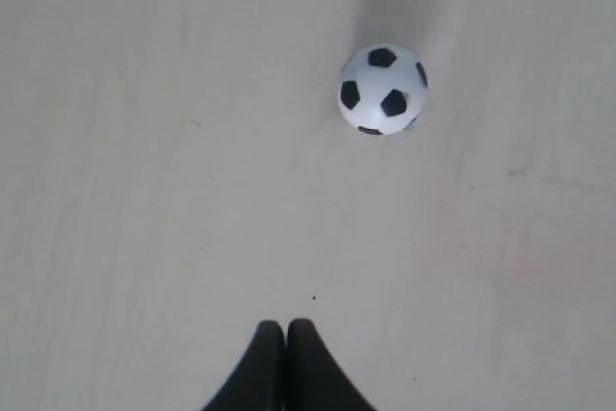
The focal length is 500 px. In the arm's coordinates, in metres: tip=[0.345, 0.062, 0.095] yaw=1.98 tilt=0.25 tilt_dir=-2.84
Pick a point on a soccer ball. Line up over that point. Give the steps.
Soccer ball: pixel (385, 87)
Spot straight below the gripper: (278, 269)
Gap right in the image ≈ 0.037 m
Gap up in the image ≈ 0.075 m
Image right, in the arm's axes = (cos(yaw), sin(yaw)) = (cos(1.98), sin(1.98)) = (-0.398, 0.917)
Image up, in the arm's axes = (-sin(yaw), cos(yaw)) = (-0.917, -0.398)
Move = gap right × image right + gap up × image up = 0.037 × (-0.398, 0.917) + 0.075 × (-0.917, -0.398) = (-0.084, 0.004) m
New position = tip + move = (0.345, 0.062) + (-0.084, 0.004) = (0.261, 0.066) m
Length of the move = √((-0.084)² + 0.004²) = 0.084 m
Already lined up (within 0.02 m)? 0.084 ≥ 0.02, so no
